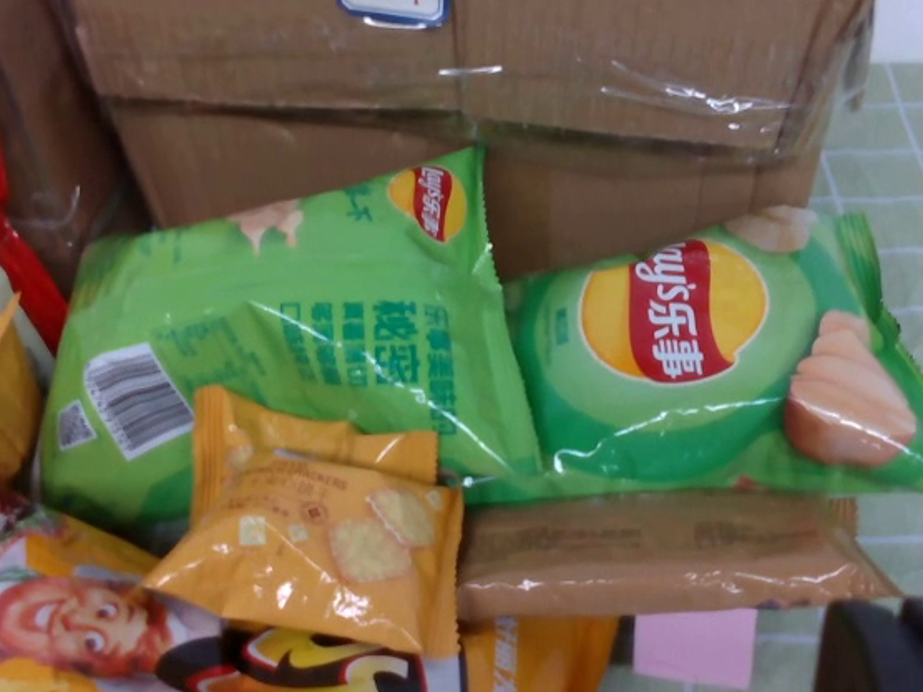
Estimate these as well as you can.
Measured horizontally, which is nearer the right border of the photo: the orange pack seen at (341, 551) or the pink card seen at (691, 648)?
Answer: the pink card
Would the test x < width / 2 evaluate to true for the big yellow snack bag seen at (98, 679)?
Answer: yes
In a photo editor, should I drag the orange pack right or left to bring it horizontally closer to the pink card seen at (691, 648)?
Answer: right
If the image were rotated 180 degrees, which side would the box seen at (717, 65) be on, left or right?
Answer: left
